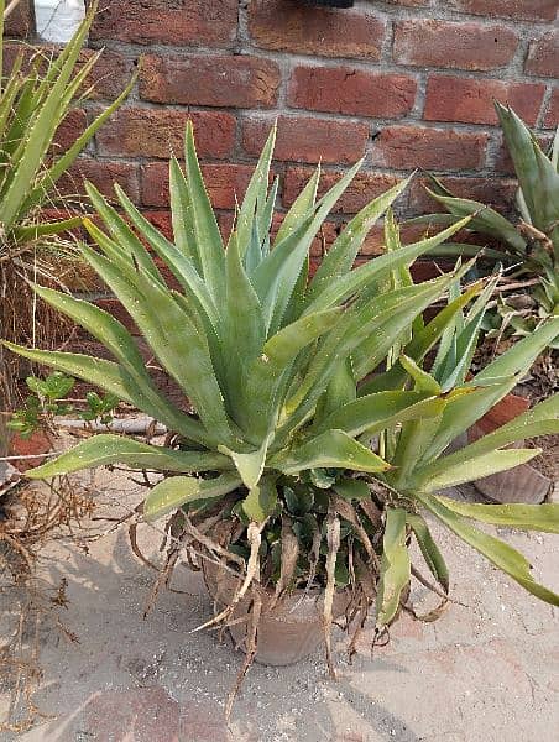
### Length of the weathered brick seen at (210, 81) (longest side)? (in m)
0.22 meters.

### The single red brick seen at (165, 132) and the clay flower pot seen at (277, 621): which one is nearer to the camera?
The clay flower pot.

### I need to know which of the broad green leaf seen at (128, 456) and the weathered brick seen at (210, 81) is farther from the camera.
The weathered brick.

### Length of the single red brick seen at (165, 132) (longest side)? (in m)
0.23 meters.

